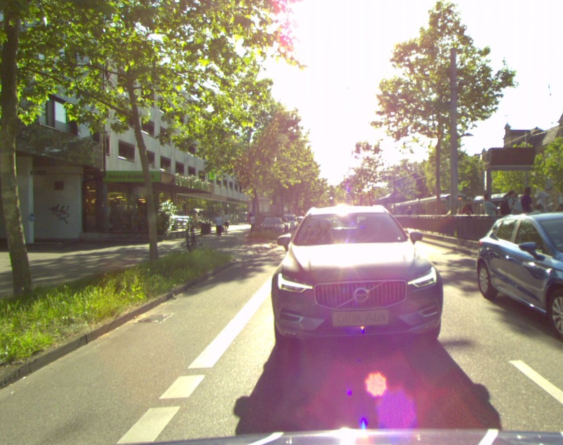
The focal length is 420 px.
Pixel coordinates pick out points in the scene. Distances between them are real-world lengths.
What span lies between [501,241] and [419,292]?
9.33 feet

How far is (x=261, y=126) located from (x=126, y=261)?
15687mm

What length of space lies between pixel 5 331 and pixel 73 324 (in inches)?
31.0

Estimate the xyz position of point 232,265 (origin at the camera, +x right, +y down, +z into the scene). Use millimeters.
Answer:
(-1424, 1406, 14169)

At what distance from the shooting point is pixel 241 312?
754 cm

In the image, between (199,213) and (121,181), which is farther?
(199,213)

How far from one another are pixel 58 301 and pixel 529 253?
7.18 m

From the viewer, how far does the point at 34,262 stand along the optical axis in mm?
15521

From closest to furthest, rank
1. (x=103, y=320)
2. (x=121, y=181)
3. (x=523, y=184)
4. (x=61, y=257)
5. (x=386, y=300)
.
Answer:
(x=386, y=300)
(x=103, y=320)
(x=61, y=257)
(x=121, y=181)
(x=523, y=184)

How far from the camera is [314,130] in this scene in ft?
99.0

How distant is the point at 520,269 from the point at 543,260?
32cm

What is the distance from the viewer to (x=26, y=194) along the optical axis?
2246 cm

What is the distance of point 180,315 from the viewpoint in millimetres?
7703

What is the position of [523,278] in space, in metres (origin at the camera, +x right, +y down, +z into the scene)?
(3.22, 0.75, 5.05)

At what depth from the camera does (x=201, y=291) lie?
992 centimetres

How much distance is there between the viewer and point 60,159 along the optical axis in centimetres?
2275

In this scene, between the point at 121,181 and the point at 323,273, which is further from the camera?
the point at 121,181

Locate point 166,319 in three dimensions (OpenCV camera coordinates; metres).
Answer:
(-1.82, 1.64, 7.48)

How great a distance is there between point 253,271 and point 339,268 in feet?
28.4

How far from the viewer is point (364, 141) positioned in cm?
5632

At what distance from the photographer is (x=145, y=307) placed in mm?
7912

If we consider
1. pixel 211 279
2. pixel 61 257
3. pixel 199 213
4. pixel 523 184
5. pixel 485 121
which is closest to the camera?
pixel 211 279

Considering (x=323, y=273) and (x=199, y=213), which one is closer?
(x=323, y=273)
